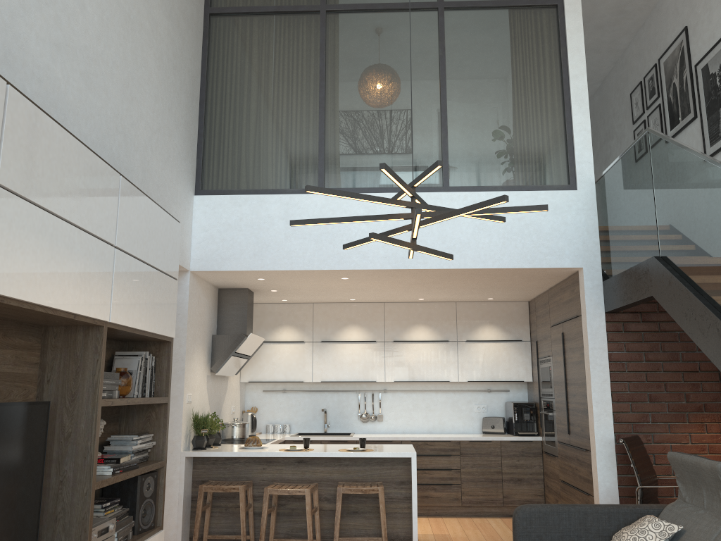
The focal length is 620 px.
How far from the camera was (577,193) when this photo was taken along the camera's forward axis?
5.55 m

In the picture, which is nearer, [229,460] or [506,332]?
[229,460]

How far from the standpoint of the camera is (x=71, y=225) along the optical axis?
9.07 ft

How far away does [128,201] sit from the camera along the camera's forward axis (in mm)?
3384

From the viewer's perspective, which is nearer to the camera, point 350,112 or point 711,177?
point 711,177

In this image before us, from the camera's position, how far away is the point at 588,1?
6940 mm

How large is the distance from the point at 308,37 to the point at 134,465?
13.8ft

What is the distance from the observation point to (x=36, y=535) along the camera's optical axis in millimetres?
2814

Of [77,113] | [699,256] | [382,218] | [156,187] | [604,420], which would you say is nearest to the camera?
[382,218]

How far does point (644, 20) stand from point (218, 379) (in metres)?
6.33

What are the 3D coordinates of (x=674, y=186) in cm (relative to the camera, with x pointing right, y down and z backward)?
(208, -56, -413)

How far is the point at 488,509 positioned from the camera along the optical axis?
6.82 meters

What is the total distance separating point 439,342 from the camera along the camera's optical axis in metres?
7.41

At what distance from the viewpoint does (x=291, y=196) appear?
5.64 metres

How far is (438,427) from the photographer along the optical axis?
7.54 metres

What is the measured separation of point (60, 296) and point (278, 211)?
308cm

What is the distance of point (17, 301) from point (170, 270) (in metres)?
1.67

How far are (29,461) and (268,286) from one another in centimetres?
370

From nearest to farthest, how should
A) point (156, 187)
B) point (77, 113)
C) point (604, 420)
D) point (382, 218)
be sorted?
point (382, 218)
point (77, 113)
point (156, 187)
point (604, 420)

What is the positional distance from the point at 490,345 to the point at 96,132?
5076 millimetres

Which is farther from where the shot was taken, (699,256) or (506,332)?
(506,332)

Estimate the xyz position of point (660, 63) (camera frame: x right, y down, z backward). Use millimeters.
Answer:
(3310, -2291, -6899)

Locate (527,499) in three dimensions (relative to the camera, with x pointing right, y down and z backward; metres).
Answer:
(1.82, 2.49, -6.79)
